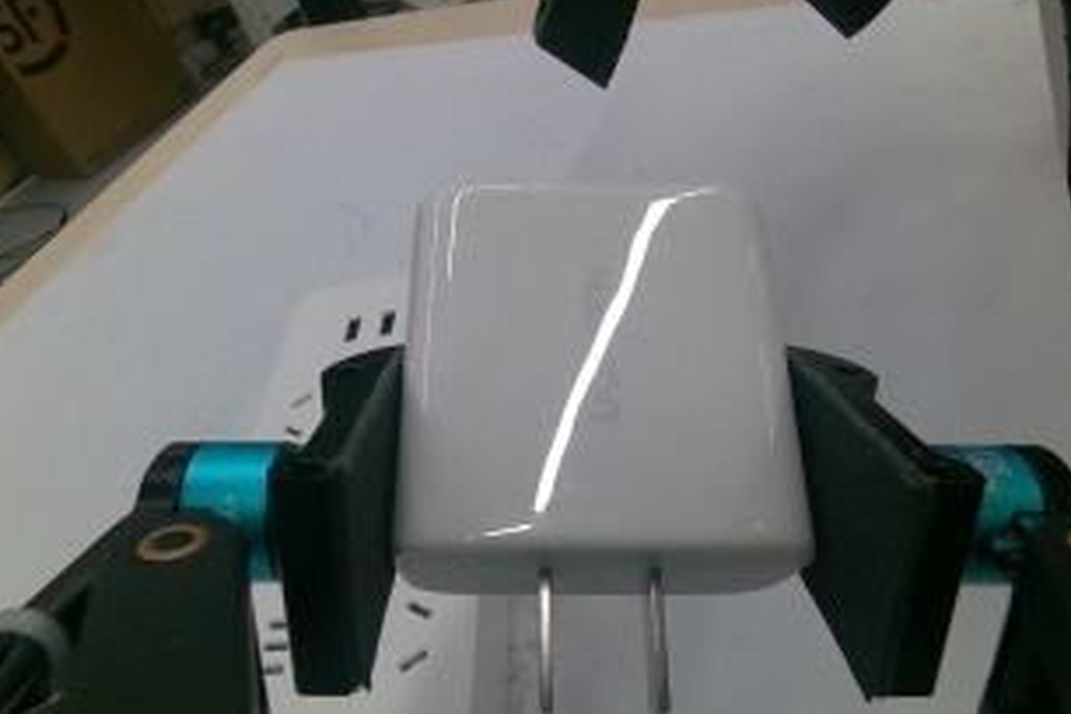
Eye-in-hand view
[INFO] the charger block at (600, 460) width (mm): 40
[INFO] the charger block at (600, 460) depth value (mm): 74
